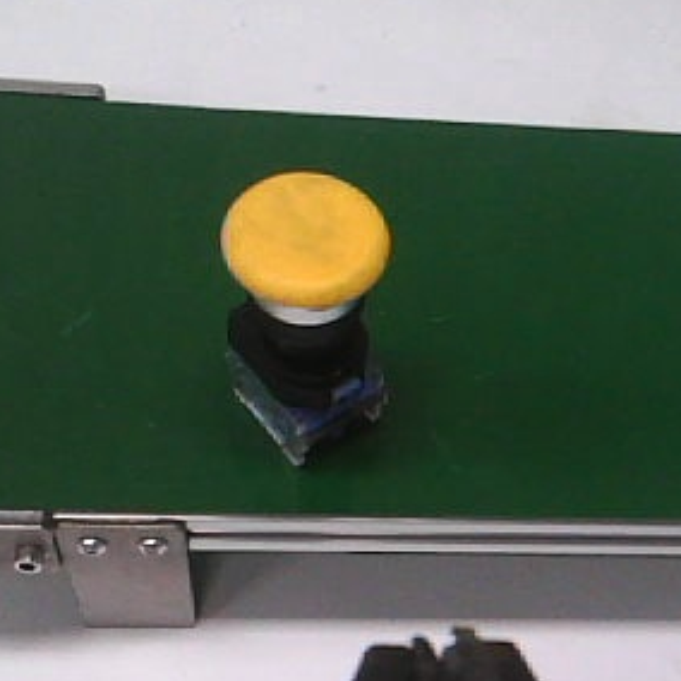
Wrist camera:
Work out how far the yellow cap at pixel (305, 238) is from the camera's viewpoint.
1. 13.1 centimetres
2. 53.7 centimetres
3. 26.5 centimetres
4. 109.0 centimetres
3. 26.5 centimetres

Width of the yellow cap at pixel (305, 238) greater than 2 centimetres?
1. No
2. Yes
2. Yes

